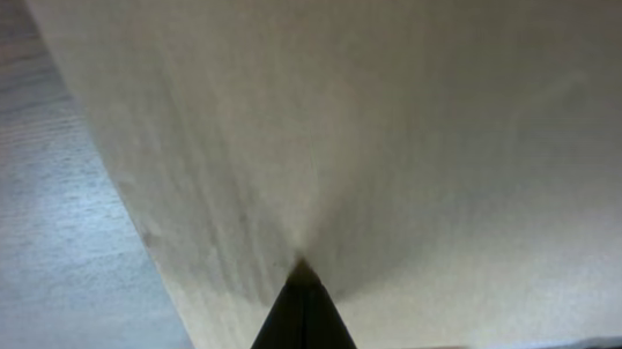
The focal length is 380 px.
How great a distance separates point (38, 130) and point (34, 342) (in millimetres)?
198

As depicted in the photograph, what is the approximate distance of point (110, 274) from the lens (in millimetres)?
243

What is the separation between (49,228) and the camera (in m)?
0.217

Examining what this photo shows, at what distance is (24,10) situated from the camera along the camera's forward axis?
5.85 inches

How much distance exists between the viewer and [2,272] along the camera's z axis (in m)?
0.236

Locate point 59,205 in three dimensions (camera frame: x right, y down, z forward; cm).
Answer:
(-14.0, 1.7, 20.7)

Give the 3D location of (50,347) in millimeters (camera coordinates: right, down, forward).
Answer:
(-201, 133, 287)

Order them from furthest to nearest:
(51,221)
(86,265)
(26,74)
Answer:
(86,265) > (51,221) > (26,74)

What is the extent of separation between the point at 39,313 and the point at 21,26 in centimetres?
20.7

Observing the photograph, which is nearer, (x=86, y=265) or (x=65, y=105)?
(x=65, y=105)

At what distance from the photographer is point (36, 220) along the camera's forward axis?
0.697 feet

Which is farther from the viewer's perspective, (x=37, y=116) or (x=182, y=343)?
(x=182, y=343)

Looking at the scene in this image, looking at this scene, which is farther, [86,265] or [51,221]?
[86,265]

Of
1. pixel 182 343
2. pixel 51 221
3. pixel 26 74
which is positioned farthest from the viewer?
pixel 182 343

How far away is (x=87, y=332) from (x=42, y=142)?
0.549ft

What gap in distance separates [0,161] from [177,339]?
17.7cm

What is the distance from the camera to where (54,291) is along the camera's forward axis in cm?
25.0

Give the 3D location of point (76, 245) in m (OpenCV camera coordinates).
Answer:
(-0.142, 0.043, 0.226)

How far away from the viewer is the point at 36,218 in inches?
8.35

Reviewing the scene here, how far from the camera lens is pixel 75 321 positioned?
270 mm

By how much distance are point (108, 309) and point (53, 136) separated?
0.460 feet

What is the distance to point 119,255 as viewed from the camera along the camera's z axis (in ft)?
0.765

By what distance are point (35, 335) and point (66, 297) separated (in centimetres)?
5.8
